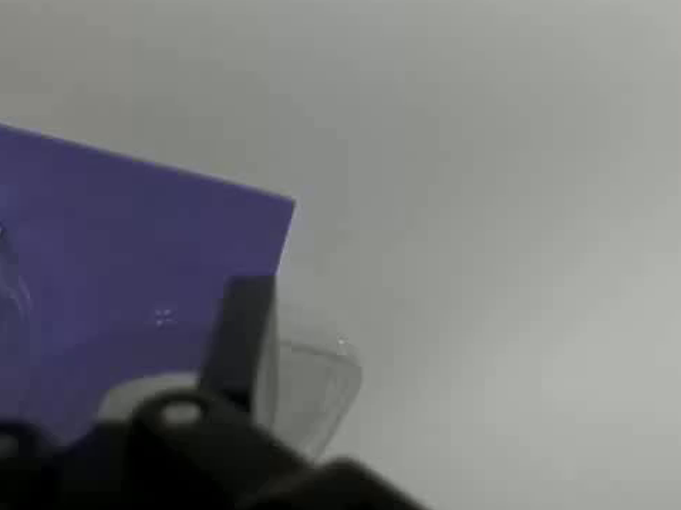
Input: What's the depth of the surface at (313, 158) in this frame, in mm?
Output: 480 mm
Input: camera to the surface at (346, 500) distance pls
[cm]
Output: 10 cm
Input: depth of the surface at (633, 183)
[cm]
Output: 49 cm
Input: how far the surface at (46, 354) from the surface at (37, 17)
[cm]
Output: 18 cm
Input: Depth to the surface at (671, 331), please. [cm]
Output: 54 cm
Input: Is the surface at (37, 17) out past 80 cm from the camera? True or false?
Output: false
